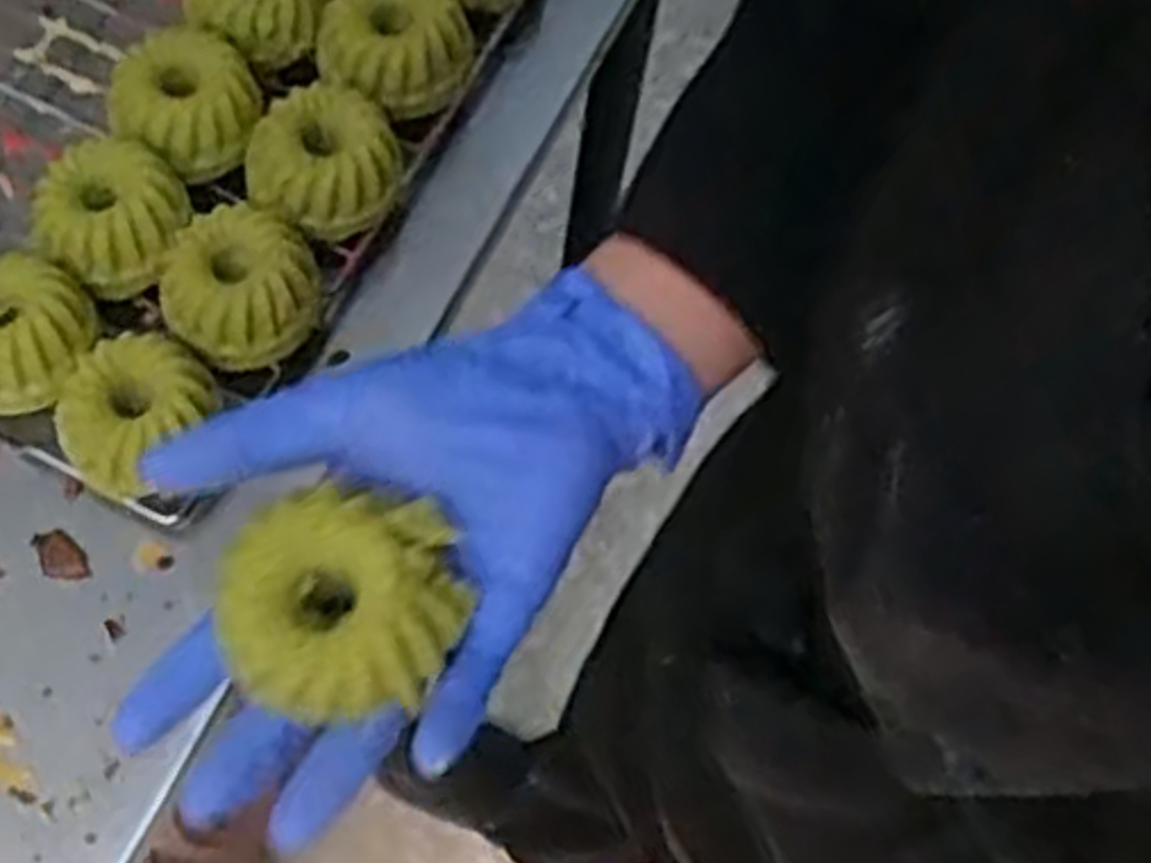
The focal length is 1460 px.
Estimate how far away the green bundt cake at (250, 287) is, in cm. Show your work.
Opposite edges: (240, 201), (240, 373)
Physical size: about 7.3 cm
Apparent size = 373 - 201 = 172 px
Depth = focal length * physical size / apparent size = 1460 * 7.3 / 172 = 62.0 cm
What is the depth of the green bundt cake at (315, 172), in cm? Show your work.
Opposite edges: (243, 165), (406, 166)
Physical size: about 7.1 cm
Apparent size = sqrt((406 - 243)^2 + (166 - 165)^2) = 163 px
Depth = focal length * physical size / apparent size = 1460 * 7.1 / 163 = 63.6 cm
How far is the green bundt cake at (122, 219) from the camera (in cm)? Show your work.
Opposite edges: (40, 177), (159, 277)
Physical size: about 6.7 cm
Apparent size = sqrt((159 - 40)^2 + (277 - 177)^2) = 155 px
Depth = focal length * physical size / apparent size = 1460 * 6.7 / 155 = 63.1 cm
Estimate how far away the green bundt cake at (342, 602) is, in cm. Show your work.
Opposite edges: (212, 602), (475, 602)
Physical size: about 7.0 cm
Apparent size = 475 - 212 = 263 px
Depth = focal length * physical size / apparent size = 1460 * 7.0 / 263 = 38.9 cm
